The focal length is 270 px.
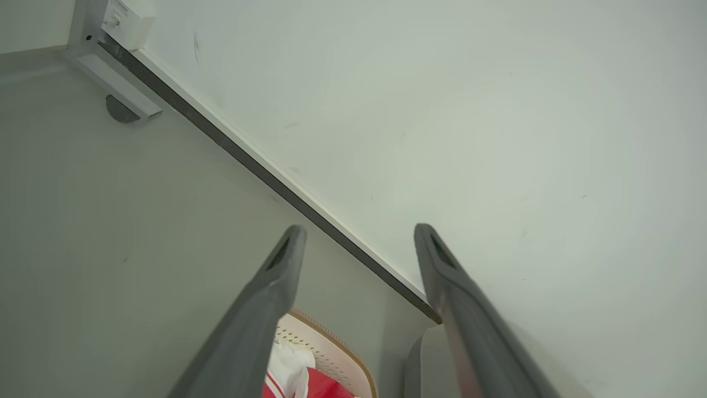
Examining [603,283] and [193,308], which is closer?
[193,308]

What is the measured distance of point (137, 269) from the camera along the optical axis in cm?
45.0

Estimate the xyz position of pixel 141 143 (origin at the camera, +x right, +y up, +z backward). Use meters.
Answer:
(-0.464, 0.147, -0.572)

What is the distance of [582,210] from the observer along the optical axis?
662 millimetres

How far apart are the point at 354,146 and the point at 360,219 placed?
224 mm

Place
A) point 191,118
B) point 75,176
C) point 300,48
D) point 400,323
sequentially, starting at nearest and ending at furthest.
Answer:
point 75,176
point 300,48
point 191,118
point 400,323

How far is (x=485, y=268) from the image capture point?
82.2 centimetres

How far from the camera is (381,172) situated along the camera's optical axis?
2.293ft

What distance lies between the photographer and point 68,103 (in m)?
0.50

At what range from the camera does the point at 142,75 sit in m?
0.64

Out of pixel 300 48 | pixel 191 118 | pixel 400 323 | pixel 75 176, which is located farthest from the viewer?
pixel 400 323

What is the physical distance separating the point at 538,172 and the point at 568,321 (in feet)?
2.01

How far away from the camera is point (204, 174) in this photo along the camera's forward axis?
25.52 inches

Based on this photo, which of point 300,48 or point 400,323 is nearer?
point 300,48

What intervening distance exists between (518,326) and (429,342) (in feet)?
1.48

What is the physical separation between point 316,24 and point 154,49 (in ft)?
1.32

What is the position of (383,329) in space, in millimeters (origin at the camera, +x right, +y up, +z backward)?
(88, -350, -791)

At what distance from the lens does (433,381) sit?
0.60 metres

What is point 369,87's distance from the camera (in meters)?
0.59

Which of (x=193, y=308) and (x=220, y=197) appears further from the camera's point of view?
(x=220, y=197)

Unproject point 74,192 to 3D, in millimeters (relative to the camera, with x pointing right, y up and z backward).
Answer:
(-481, 33, -441)

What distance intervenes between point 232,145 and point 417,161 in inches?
19.20

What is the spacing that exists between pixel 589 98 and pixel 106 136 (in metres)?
0.99
